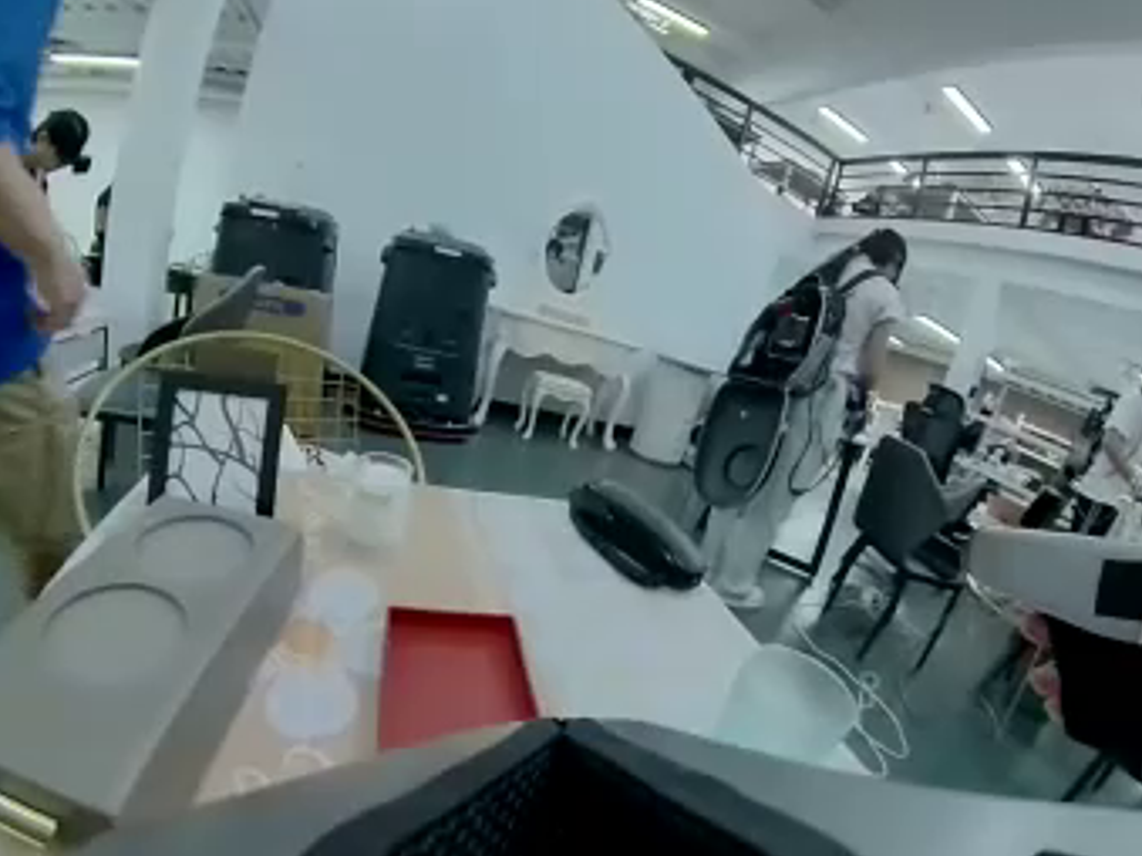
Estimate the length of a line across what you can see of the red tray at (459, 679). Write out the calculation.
True size ≈ 10.3 cm
Edge pixels: (382, 679), (527, 679)
Apparent size = 527 − 382 = 145 px
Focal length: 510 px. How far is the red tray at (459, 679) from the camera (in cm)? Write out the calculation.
Depth = focal length × true size ÷ apparent size = 510 × 10.3 ÷ 145 = 36.2 cm
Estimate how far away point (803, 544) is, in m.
2.603
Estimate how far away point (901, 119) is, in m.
3.801
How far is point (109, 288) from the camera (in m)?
1.682
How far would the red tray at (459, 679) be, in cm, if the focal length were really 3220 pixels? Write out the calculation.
Depth = focal length × true size ÷ apparent size = 3220 × 10.3 ÷ 145 = 228.7 cm
